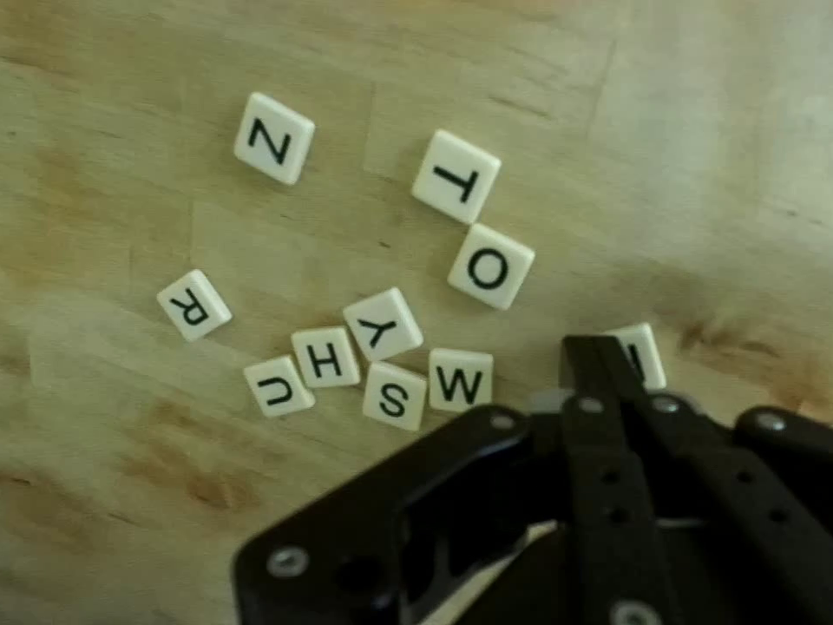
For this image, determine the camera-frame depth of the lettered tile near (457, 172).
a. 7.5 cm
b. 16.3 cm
b. 16.3 cm
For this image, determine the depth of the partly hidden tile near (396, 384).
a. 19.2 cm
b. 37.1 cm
a. 19.2 cm
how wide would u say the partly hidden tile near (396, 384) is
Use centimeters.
1.9 cm.
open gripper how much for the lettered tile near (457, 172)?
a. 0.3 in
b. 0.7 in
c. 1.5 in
b. 0.7 in
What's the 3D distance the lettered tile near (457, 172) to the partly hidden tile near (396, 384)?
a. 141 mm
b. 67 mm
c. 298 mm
b. 67 mm
